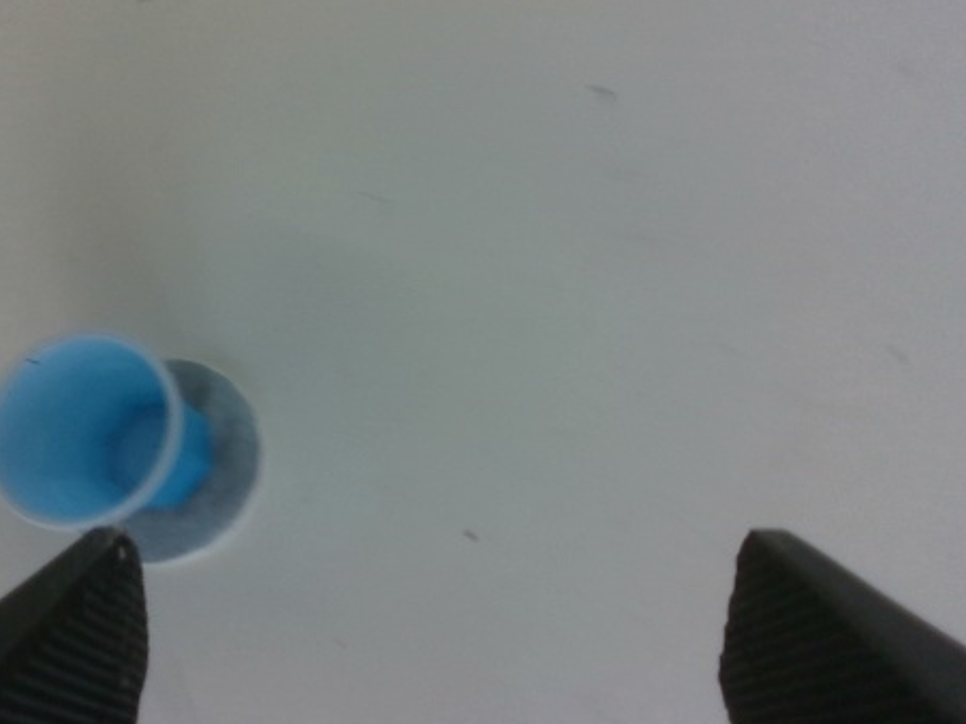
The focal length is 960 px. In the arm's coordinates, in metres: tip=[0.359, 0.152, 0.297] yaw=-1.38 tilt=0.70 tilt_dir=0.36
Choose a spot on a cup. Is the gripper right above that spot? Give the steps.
Cup: pixel (90, 434)
Spot straight below the gripper: (500, 659)
Error right in the image ≈ -0.161 m
Error up in the image ≈ 0.086 m
Image right, in the arm's axes = (cos(yaw), sin(yaw)) = (cos(-1.38), sin(-1.38)) = (0.190, -0.982)
Image up, in the arm's axes = (-sin(yaw), cos(yaw)) = (0.982, 0.190)
Move = error right × image right + error up × image up = -0.161 × (0.190, -0.982) + 0.086 × (0.982, 0.190) = (0.054, 0.174) m
Goal = tip + move = (0.359, 0.152) + (0.054, 0.174) = (0.413, 0.326) m
Distance to move = √(0.054² + 0.174²) = 0.182 m
Lined up (within 0.02 m)? 0.182 ≥ 0.02, so no
